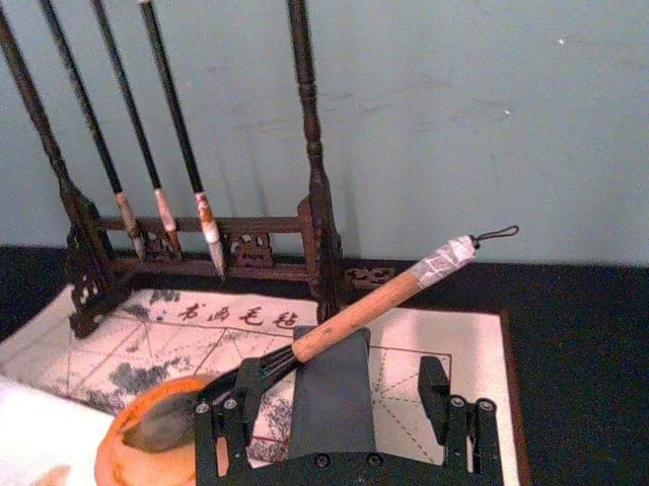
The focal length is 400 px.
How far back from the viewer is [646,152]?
340 mm

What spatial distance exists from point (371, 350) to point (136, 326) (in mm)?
243

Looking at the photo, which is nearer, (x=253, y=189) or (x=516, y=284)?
(x=516, y=284)

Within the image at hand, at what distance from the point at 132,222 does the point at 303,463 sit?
1.045 ft

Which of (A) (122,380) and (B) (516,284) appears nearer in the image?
(A) (122,380)

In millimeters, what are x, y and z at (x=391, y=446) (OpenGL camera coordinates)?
(44, -130, -253)

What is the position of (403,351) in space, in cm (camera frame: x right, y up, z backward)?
(6.6, -8.8, -32.4)

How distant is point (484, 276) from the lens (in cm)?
40.5

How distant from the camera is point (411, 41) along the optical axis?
0.349 meters

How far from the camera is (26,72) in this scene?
33.4 centimetres

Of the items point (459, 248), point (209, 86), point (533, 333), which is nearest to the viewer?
point (459, 248)

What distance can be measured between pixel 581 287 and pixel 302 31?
0.330m

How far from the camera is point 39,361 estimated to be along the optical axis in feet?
1.244

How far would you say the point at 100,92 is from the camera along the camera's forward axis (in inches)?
18.44

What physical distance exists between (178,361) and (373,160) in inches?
10.61

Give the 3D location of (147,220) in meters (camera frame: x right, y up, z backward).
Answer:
(-0.162, 0.022, -0.369)

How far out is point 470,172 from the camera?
0.391 m

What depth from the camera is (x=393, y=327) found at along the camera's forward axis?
352 millimetres

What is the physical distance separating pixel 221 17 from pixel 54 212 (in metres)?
0.408

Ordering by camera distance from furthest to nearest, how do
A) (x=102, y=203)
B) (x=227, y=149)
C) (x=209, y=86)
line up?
(x=102, y=203) > (x=227, y=149) > (x=209, y=86)

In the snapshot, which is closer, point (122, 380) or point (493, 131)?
point (122, 380)

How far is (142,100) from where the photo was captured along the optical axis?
45.7 cm

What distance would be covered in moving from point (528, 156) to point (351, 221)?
0.623 feet
